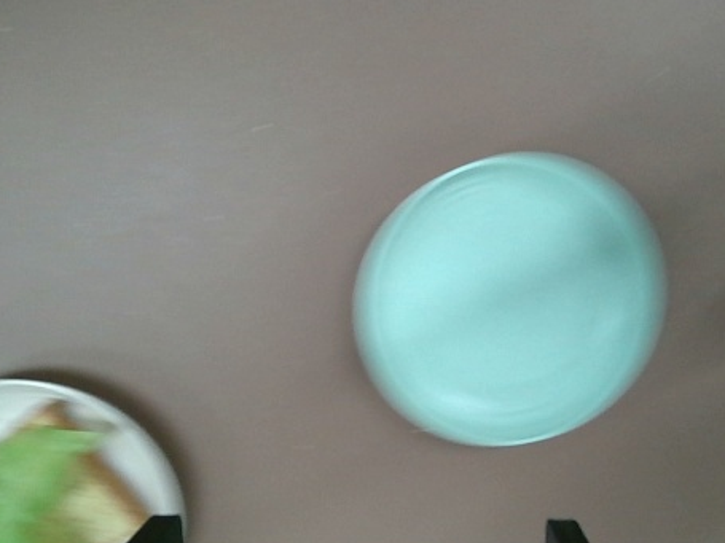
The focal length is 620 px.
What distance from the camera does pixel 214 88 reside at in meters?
0.416

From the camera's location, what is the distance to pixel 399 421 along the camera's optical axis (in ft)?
1.482

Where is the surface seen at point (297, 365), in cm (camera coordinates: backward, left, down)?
(-44.6, 4.6, 6.8)

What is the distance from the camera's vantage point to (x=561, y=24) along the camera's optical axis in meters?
0.402

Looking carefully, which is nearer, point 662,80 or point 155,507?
point 662,80

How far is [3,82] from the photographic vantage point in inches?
16.51

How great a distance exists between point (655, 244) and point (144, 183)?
0.356 metres

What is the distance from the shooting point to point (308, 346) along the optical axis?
0.444 meters

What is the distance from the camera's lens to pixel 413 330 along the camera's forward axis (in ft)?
1.412

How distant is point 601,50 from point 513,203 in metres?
0.115

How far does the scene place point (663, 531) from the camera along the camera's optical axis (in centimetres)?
46.4

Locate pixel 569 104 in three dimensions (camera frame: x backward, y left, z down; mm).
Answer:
(-411, -139, -112)

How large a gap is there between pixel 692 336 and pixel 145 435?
0.403 metres

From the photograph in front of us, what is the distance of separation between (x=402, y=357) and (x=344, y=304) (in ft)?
0.180

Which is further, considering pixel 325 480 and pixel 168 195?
pixel 325 480

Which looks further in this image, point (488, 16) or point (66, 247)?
point (66, 247)

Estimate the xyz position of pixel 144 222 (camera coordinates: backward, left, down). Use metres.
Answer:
(-0.432, 0.147, -0.033)

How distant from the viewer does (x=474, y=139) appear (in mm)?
416

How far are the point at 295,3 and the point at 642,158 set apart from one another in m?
0.252

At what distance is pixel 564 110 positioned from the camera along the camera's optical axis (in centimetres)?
41.1

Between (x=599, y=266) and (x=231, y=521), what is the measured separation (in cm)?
33.3
